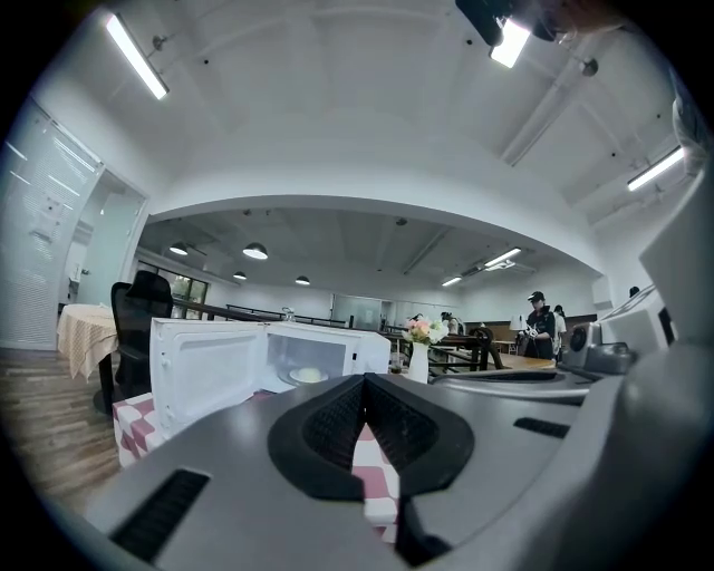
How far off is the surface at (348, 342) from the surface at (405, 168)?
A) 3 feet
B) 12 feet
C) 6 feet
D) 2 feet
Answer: C
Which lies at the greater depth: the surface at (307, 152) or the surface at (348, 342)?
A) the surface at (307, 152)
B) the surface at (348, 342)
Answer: A
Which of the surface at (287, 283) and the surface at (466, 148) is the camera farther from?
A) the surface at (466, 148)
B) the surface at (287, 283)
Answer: B
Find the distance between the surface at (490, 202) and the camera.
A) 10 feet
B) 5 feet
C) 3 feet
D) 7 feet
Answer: B
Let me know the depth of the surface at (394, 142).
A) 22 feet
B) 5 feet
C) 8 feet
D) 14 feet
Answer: B
